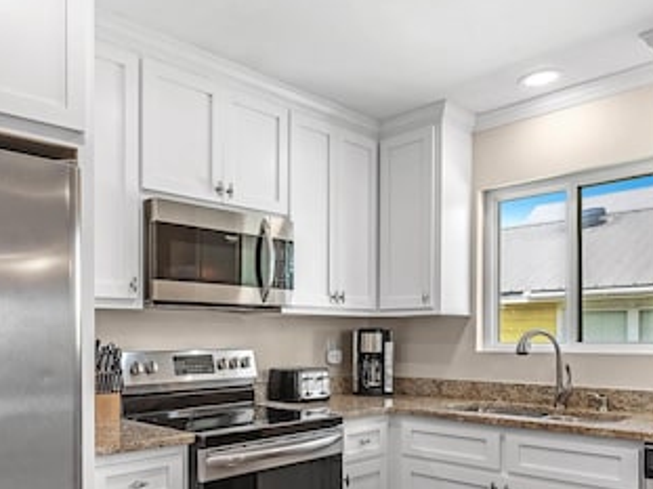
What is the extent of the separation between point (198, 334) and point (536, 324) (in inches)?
69.4

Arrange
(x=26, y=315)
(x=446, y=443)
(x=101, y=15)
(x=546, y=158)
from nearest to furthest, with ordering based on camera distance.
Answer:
(x=26, y=315) < (x=101, y=15) < (x=446, y=443) < (x=546, y=158)

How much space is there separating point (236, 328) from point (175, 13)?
151 cm

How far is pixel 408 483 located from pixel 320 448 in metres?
0.66

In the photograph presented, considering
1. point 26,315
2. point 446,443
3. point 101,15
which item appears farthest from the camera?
point 446,443

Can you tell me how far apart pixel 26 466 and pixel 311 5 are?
1.85 meters

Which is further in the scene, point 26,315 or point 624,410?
point 624,410

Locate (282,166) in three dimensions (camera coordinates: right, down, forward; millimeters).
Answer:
(-224, -368, 3197)

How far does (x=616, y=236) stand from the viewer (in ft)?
11.0

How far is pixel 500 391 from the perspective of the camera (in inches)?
138

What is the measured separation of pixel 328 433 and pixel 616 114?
201 cm

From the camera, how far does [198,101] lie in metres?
2.81

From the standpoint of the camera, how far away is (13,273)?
153 centimetres

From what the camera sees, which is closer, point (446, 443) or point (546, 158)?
point (446, 443)

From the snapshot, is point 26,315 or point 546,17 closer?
point 26,315

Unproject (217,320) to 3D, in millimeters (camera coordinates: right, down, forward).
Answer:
(-545, 376, 3189)

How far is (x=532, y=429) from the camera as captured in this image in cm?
271

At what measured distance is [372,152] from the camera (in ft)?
12.5

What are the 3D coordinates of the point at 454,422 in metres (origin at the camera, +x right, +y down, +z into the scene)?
(0.56, 0.80, 2.97)

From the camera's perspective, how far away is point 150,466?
6.88 feet

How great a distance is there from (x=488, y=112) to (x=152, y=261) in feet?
6.97

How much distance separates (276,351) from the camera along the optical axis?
3462 millimetres

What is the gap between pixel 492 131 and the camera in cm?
376
